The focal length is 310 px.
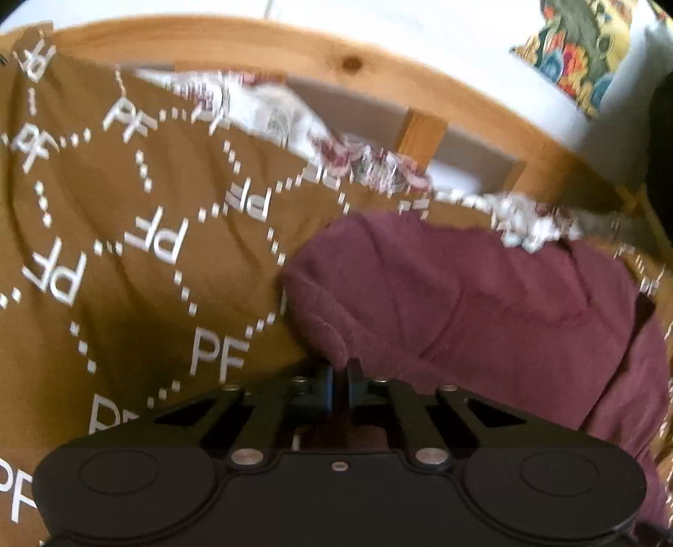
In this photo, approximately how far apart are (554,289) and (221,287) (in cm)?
29.5

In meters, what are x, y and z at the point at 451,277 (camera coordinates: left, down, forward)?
(-0.087, -0.010, 0.235)

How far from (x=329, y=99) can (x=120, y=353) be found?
0.31 meters

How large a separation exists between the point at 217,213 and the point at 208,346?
0.08 m

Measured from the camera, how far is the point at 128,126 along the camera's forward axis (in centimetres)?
13.7

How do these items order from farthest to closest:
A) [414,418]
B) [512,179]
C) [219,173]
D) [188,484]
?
[512,179] → [219,173] → [414,418] → [188,484]

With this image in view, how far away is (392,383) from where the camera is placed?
100 mm

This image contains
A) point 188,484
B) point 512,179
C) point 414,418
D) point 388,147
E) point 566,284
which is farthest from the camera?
point 512,179

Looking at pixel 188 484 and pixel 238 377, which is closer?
pixel 188 484

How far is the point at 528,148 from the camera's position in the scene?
1.122ft

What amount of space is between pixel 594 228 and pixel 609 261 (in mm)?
82

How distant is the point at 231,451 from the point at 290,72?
0.32 metres

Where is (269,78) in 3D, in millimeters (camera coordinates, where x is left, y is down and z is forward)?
(71, -211, 256)

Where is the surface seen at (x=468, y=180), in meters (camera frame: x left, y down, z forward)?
(-0.178, -0.153, 0.393)

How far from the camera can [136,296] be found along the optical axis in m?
0.13

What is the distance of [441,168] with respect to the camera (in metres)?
0.38

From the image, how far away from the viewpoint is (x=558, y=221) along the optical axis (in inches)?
14.64

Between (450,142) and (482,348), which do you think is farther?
(450,142)

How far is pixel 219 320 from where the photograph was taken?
168 mm

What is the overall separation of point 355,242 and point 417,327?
7.0cm

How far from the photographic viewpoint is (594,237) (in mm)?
325

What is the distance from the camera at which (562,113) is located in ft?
1.19

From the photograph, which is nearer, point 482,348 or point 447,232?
point 482,348
